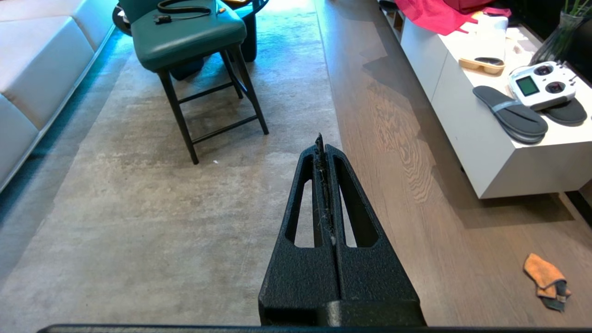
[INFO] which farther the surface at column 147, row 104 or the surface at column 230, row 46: surface at column 147, row 104
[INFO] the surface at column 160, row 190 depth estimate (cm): 143
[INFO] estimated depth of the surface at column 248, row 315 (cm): 105
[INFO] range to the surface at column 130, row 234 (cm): 129
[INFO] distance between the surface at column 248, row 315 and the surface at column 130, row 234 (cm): 64
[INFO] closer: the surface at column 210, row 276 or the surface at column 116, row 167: surface at column 210, row 276
